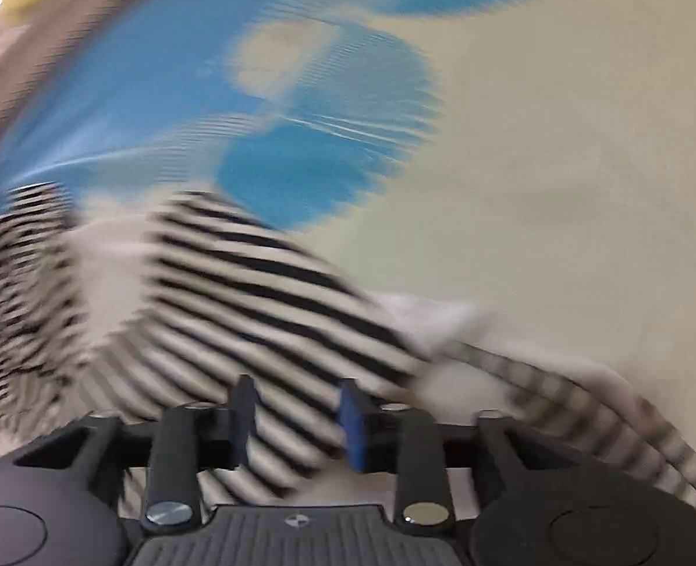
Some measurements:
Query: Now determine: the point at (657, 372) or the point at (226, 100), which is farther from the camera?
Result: The point at (226, 100).
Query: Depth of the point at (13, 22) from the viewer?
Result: Roughly 29.1 inches.
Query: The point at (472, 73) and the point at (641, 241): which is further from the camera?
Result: The point at (472, 73).
